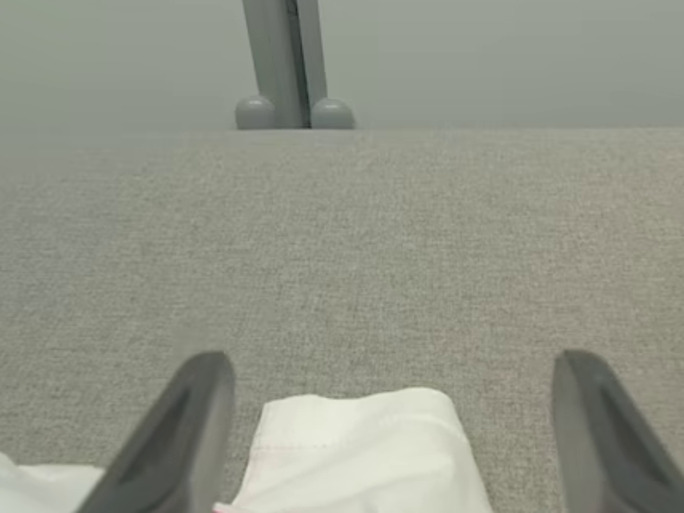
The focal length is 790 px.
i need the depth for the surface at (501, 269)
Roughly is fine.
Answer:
Close to 30 cm.
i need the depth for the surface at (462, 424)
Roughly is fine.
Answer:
Close to 23 cm.
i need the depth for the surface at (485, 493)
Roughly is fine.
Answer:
Close to 21 cm.
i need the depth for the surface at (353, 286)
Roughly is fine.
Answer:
Close to 30 cm.
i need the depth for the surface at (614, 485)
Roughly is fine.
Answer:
Close to 8 cm.
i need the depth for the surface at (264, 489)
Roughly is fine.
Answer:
Close to 21 cm.
